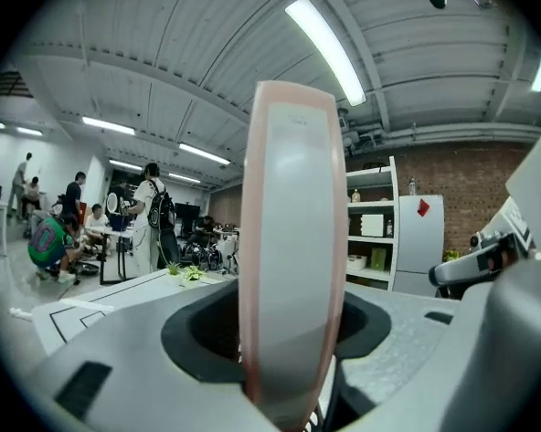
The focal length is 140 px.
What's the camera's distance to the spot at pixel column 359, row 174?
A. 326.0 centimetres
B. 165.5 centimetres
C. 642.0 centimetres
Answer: B.
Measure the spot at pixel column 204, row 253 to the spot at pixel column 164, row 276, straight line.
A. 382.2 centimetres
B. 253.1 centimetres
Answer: B.
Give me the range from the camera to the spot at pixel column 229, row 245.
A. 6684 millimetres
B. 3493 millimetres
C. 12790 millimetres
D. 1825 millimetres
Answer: B.
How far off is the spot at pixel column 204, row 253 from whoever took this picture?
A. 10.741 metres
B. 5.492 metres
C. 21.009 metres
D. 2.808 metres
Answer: D.
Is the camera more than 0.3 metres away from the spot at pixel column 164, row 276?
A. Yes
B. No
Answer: A.
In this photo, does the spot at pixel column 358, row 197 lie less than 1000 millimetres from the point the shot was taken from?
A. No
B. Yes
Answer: A.
